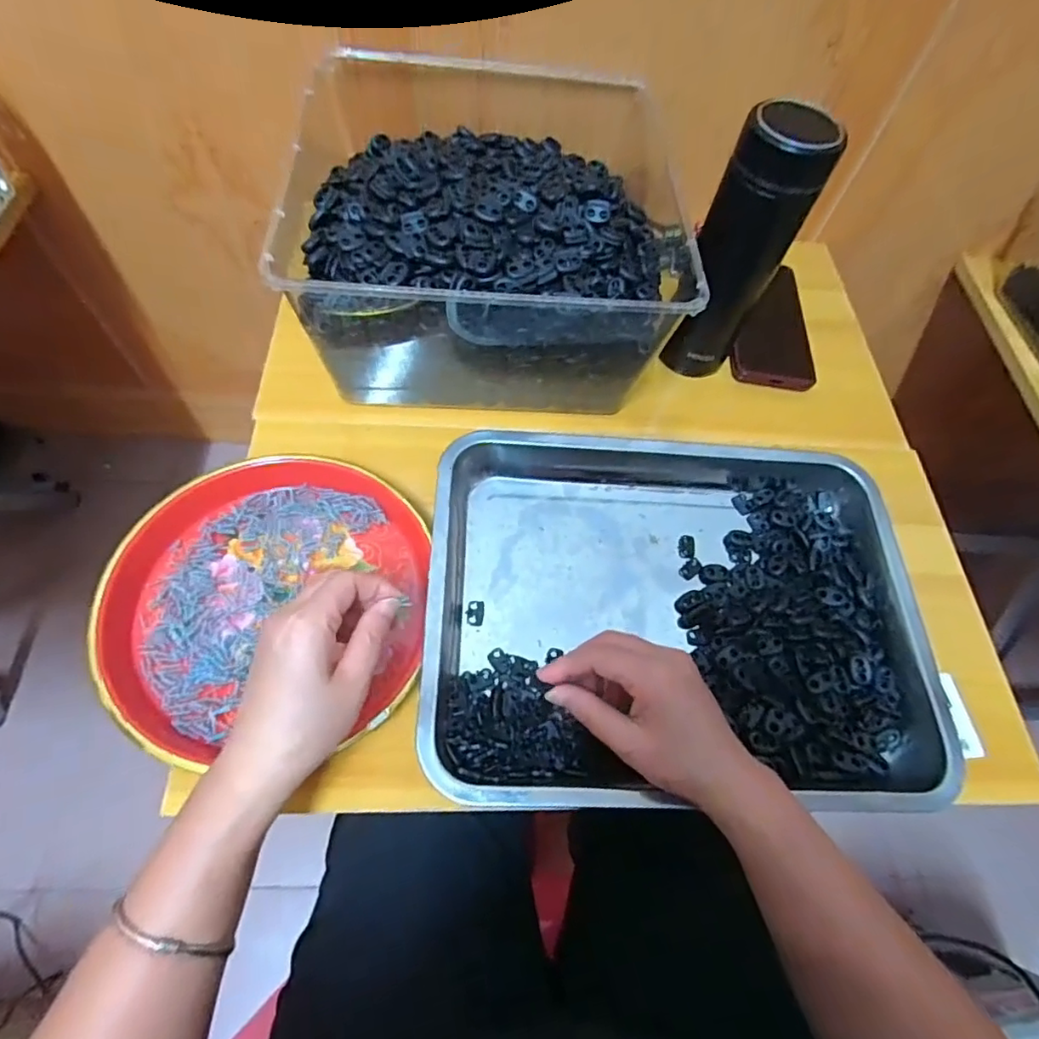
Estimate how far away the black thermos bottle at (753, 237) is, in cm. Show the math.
Edge pixels: (810, 106), (667, 367)
True size ≈ 24.3 cm
Apparent size = √((810 - 667)² + (367 - 106)²) = 298 px
Focal length ≈ 570 px
Depth = focal length × true size / apparent size = 570 × 24.3 / 298 = 46.5 cm
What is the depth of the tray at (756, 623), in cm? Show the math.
Edge pixels: (420, 678), (942, 678)
True size ≈ 38.3 cm
Apparent size = 942 - 420 = 522 px
Depth = focal length × true size / apparent size = 570 × 38.3 / 522 = 41.8 cm
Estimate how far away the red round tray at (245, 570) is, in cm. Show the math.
Edge pixels: (89, 615), (425, 615)
True size ≈ 23.1 cm
Apparent size = 425 - 89 = 336 px
Depth = focal length × true size / apparent size = 570 × 23.1 / 336 = 39.2 cm
